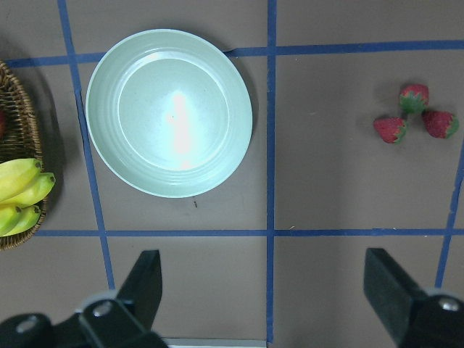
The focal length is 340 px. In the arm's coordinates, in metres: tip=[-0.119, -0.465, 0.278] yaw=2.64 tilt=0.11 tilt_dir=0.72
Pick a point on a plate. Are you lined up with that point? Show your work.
Plate: at (168, 105)
Where the gripper would land: (260, 135)
Gap right in the image ≈ -0.111 m
Gap up in the image ≈ 0.040 m
Image right, in the arm's axes = (cos(yaw), sin(yaw)) = (cos(2.64), sin(2.64)) = (-0.877, 0.481)
Image up, in the arm's axes = (-sin(yaw), cos(yaw)) = (-0.481, -0.877)
Move = gap right * image right + gap up * image up = -0.111 * (-0.877, 0.481) + 0.040 * (-0.481, -0.877) = (0.078, -0.088) m
Goal = tip + move = (-0.119, -0.465) + (0.078, -0.088) = (-0.041, -0.553) m
Distance to move = sqrt(0.078^2 + (-0.088)^2) = 0.118 m
Lined up (within 0.02 m)? 0.118 >= 0.02, so no
